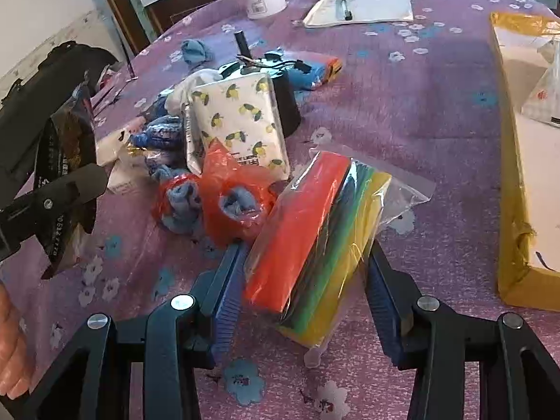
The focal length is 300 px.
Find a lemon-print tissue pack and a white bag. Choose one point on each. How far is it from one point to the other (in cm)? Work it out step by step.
Lemon-print tissue pack: at (235, 111), depth ≈ 18.4 cm
White bag: at (551, 99), depth ≈ 16.7 cm
Difference in the image plane ≈ 24.1 cm
Depth difference = 18.4 − 16.7 = 1.7 cm
Total distance = √(difference in the image plane² + depth difference²) = √(24.1² + 1.7²) = 24.2 cm
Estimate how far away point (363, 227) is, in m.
0.112
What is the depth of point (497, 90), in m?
0.222
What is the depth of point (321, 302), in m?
0.098
